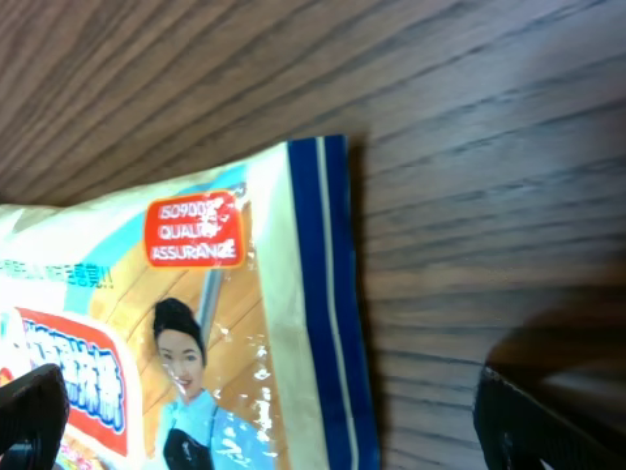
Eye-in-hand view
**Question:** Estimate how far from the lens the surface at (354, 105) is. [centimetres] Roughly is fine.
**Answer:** 10 cm

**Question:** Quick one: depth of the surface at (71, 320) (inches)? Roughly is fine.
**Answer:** 6 in

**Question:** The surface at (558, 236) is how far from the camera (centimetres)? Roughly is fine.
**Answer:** 9 cm

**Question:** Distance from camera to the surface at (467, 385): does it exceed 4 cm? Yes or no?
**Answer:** yes

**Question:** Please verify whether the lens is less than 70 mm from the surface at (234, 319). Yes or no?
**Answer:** no

